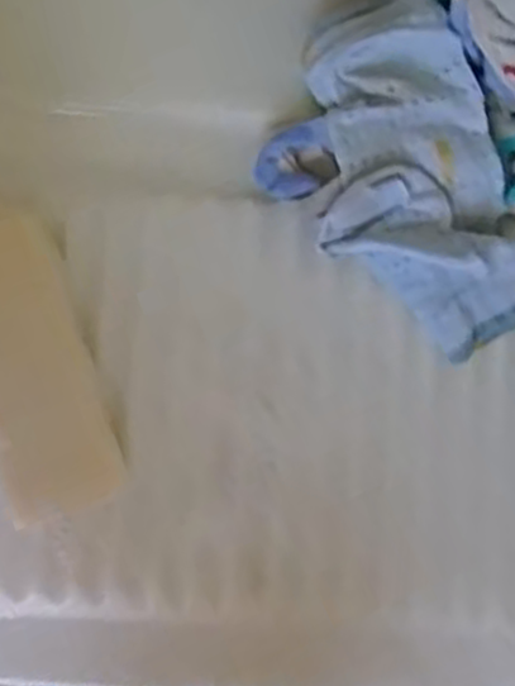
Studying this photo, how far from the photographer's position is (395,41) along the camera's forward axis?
14.83 inches

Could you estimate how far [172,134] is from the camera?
16.73 inches

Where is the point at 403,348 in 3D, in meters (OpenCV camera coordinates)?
(0.067, 0.001, 0.443)

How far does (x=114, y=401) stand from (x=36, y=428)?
37 millimetres

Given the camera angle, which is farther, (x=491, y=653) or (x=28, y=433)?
(x=491, y=653)

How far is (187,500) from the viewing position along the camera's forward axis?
41.7 cm

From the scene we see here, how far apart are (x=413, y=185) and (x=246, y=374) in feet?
0.376

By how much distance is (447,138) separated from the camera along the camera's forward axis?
39.0cm

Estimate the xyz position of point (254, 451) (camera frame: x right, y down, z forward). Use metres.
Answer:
(-0.002, 0.047, 0.423)

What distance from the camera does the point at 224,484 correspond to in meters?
0.419

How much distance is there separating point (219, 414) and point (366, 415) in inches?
2.69

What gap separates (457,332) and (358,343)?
0.147 feet

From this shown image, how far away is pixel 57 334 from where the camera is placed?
0.410 metres

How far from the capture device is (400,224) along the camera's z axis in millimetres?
395

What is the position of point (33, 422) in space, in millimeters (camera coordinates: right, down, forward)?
(-100, 35, 407)

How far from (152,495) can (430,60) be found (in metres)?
0.225

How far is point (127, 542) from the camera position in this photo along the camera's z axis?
1.359ft

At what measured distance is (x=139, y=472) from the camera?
1.356 feet

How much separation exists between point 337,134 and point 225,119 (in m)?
0.059

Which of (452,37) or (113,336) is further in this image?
(113,336)

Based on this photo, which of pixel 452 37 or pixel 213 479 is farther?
pixel 213 479
